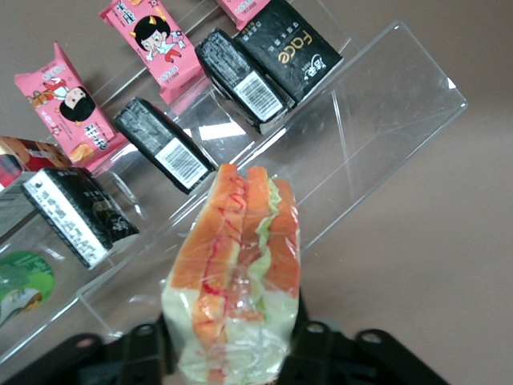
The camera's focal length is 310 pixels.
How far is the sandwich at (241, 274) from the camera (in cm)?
11.4
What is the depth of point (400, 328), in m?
0.36
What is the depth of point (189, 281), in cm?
10.7
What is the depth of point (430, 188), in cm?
36.4
